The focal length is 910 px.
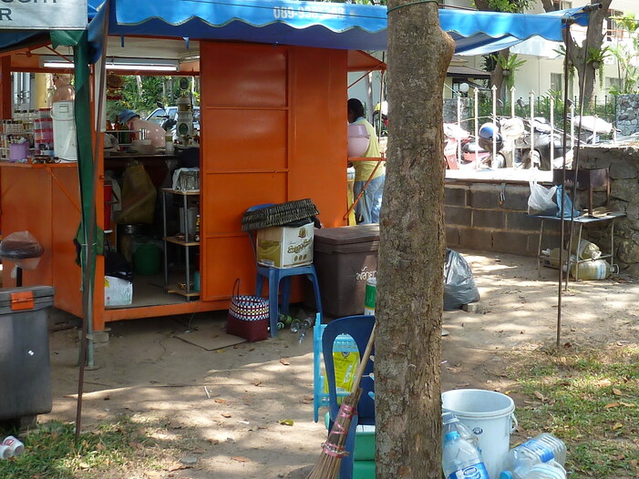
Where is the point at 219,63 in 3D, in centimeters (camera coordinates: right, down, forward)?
(-78, -139, 714)

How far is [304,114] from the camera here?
7.66 meters

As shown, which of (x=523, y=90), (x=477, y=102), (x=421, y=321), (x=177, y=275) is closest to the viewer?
(x=421, y=321)

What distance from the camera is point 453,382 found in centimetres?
596

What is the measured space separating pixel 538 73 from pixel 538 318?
29.6 meters

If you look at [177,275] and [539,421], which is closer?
[539,421]

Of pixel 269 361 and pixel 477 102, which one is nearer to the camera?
pixel 269 361

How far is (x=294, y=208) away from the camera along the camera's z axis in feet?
23.7

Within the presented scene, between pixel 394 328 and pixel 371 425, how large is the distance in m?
0.75

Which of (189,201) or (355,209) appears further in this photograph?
(355,209)

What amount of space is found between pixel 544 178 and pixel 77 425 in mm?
7417

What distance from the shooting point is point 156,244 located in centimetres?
824

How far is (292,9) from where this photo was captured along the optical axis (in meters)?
6.19

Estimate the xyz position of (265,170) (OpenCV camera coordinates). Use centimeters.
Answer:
(-44, -57, 750)

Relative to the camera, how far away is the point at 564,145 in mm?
7358

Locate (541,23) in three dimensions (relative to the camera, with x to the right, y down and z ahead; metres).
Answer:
(1.76, -1.71, 7.05)

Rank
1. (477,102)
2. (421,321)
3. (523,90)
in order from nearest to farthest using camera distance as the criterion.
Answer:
(421,321) → (477,102) → (523,90)

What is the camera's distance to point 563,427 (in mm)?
5027

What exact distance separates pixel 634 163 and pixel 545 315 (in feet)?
7.89

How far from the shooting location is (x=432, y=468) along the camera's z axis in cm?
336

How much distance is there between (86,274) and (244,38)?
2.53 metres

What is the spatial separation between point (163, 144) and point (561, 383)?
4.18m

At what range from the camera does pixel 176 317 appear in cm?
775
